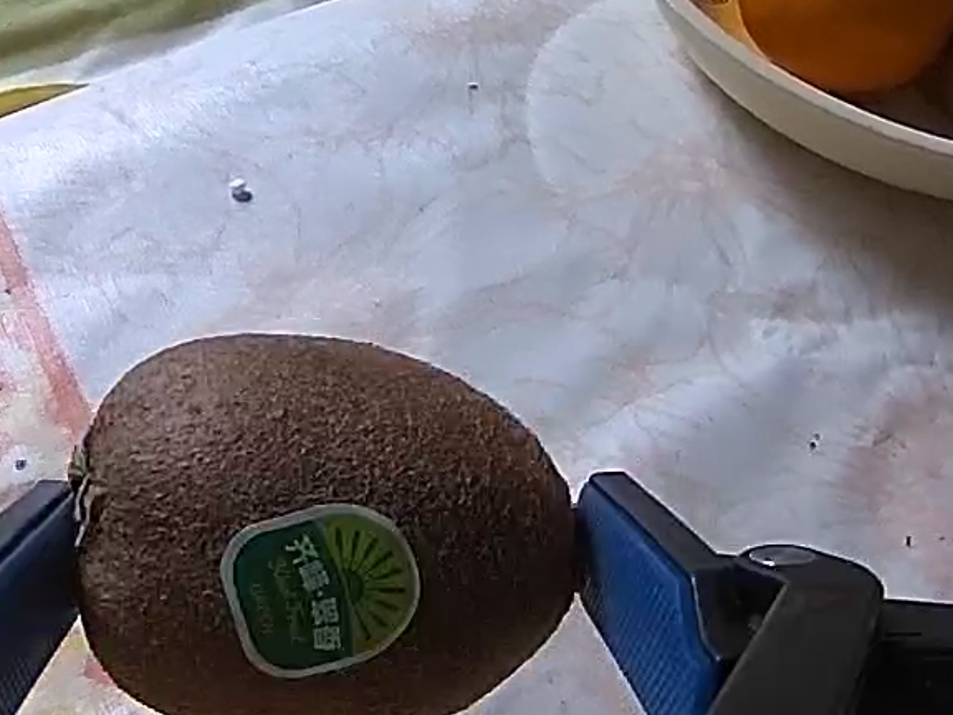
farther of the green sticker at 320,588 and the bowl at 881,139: bowl
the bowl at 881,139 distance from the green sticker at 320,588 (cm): 20
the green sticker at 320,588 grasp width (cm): 2
